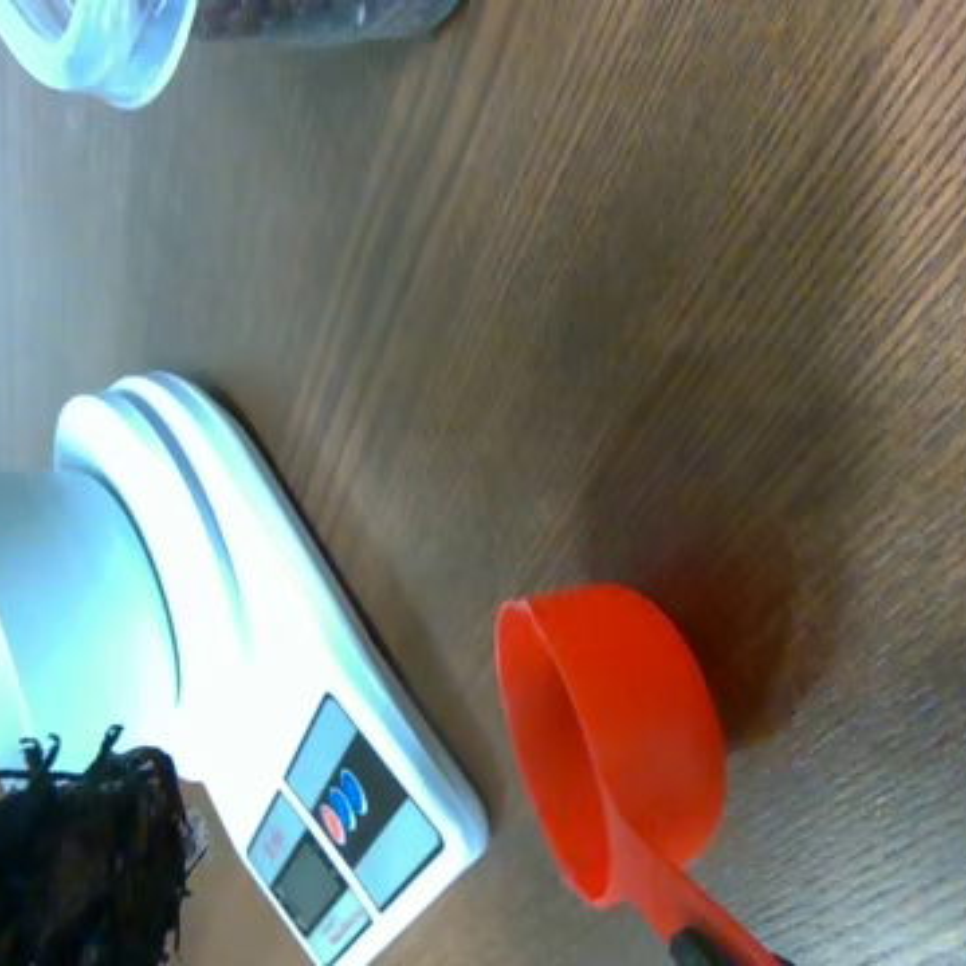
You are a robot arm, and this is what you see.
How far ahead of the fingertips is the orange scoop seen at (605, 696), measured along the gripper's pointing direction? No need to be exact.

About 5 cm along the axis.

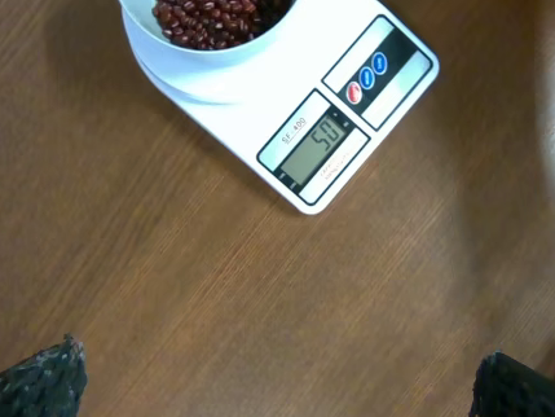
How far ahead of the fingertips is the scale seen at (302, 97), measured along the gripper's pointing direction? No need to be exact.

About 24 cm along the axis.

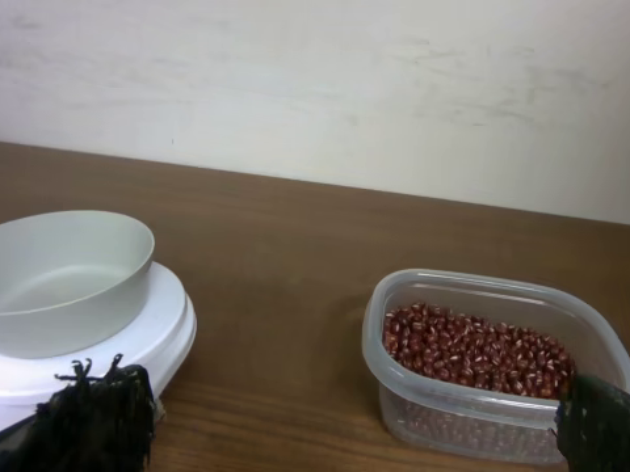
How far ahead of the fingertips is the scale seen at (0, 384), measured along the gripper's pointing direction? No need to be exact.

About 11 cm along the axis.

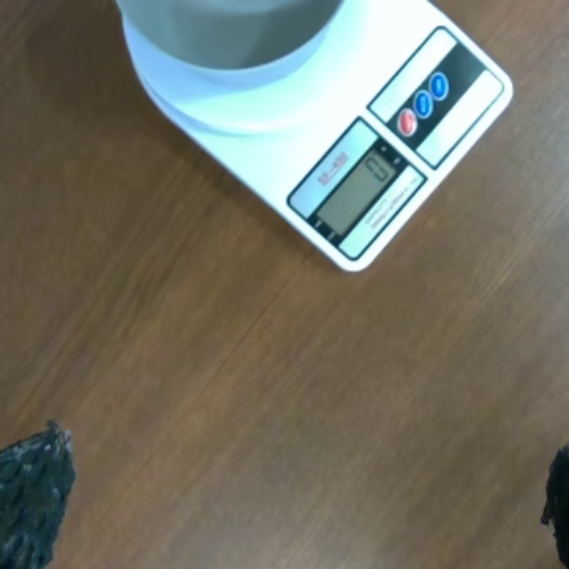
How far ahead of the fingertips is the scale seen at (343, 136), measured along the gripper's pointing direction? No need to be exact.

About 24 cm along the axis.

